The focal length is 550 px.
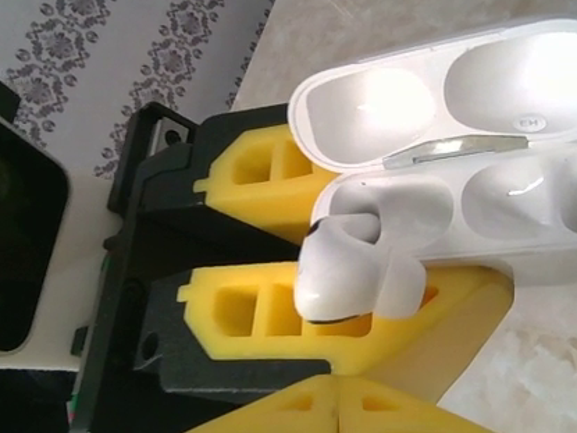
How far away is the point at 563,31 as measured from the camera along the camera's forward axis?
81mm

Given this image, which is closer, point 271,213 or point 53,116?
point 271,213

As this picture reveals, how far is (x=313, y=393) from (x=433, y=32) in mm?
505

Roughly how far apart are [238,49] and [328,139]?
747 mm

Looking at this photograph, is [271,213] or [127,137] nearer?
[271,213]

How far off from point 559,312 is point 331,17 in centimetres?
44.6

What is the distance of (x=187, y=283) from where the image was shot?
0.398ft

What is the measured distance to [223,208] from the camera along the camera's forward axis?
0.419ft

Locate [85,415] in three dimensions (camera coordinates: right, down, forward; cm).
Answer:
(-4.4, 4.3, 12.3)

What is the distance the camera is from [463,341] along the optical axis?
0.11m

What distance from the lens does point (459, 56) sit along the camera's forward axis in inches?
3.51

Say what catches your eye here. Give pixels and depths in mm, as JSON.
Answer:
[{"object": "case", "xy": [544, 205], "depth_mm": 92}]

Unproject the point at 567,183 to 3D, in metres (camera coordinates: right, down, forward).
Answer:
(0.049, -0.006, 0.092)

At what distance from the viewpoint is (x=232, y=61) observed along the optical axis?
81.0cm

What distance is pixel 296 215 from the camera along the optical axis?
0.13m

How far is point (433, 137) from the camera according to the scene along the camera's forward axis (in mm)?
99

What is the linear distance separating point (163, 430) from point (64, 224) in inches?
2.14

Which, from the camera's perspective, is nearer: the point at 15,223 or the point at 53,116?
the point at 15,223
